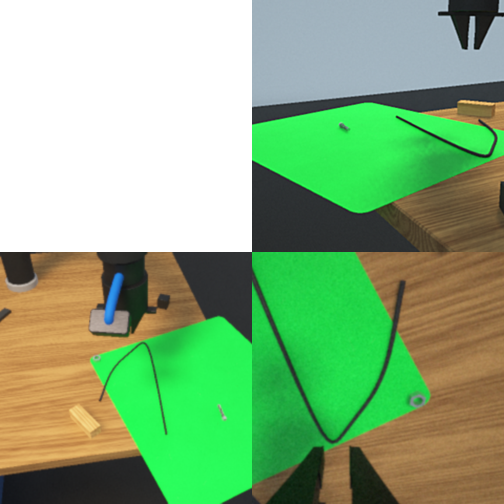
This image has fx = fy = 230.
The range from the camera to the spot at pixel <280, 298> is 208 millimeters.
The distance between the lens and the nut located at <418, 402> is 269 millimeters.
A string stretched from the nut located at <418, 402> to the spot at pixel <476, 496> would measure 225 millimeters.
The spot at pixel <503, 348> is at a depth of 251 millimeters.
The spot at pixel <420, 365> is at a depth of 252 millimeters.
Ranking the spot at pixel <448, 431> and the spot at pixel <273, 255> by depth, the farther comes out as the spot at pixel <448, 431>.
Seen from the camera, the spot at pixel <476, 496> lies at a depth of 371 millimeters.
